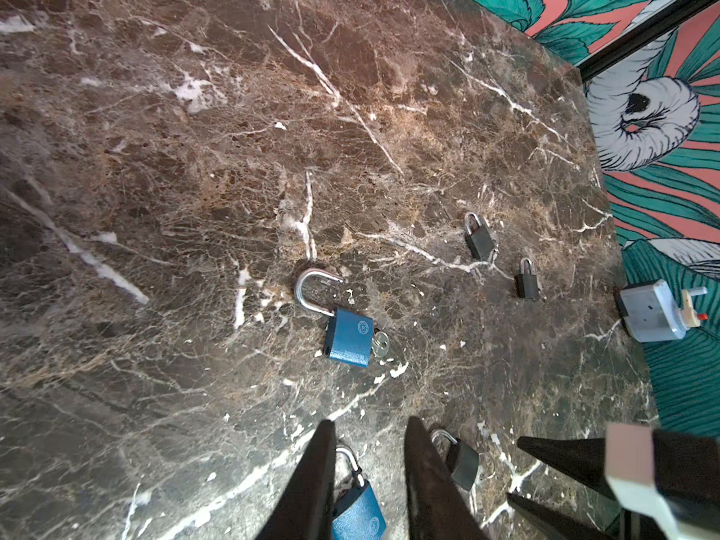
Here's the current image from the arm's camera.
**Question:** gripper needs to back off from the blue padlock seen at (358, 518) — up or down in the frame?
**Answer:** up

**Question:** Horizontal centring check: should the small black padlock seen at (526, 280) move left or right, with the camera held still?
**Answer:** left

**Question:** To get to the blue padlock seen at (358, 518), which way along the depth axis does the small black padlock seen at (526, 280) move, closer to the camera or farther from it?
**Answer:** closer

**Question:** If the robot picked up the blue padlock seen at (358, 518), which way would it have to carry it in the image to reach the small black padlock seen at (526, 280), down or up?
**Answer:** up

**Question:** in the frame, does the blue padlock seen at (358, 518) sit left or right of the small black padlock seen at (526, 280)?
**Answer:** left

